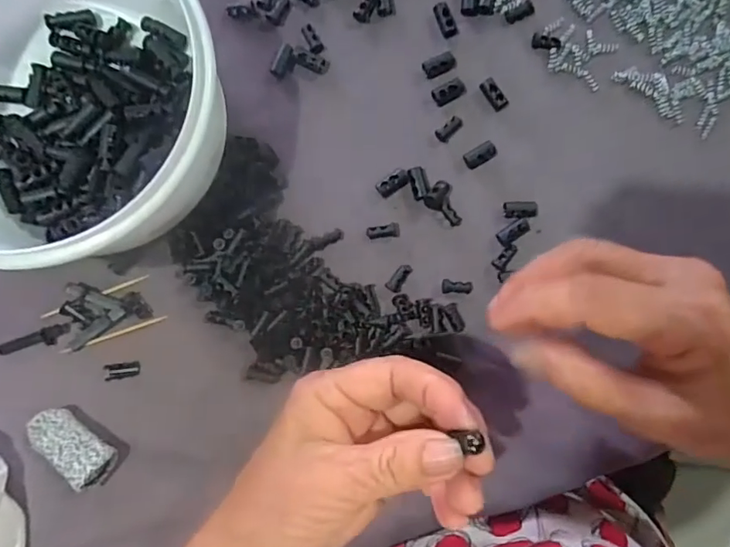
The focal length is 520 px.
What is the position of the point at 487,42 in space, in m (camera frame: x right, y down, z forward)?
(0.074, -0.138, 0.304)

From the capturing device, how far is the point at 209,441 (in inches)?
11.66

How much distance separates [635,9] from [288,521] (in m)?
0.334

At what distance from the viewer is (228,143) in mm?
298

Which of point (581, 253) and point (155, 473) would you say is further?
point (155, 473)

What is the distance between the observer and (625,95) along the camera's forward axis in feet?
0.985

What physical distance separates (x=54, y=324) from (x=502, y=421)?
10.19 inches

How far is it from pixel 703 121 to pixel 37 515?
0.443 meters

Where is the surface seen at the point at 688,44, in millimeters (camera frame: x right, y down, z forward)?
(196, -139, 300)

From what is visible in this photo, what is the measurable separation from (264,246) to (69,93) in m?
0.130

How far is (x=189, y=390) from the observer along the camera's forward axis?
296 millimetres

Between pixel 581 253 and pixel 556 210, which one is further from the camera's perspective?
pixel 556 210

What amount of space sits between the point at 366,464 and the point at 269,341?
11.0 cm

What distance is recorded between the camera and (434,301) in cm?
29.9

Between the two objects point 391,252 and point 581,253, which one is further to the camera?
point 391,252

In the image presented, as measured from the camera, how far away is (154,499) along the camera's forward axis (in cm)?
30.1

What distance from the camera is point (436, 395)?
205mm

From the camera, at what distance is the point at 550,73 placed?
0.993 feet

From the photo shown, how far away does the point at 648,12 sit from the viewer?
300mm

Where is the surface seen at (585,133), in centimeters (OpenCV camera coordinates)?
(13.1, -8.4, 29.9)

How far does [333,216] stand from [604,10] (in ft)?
0.674
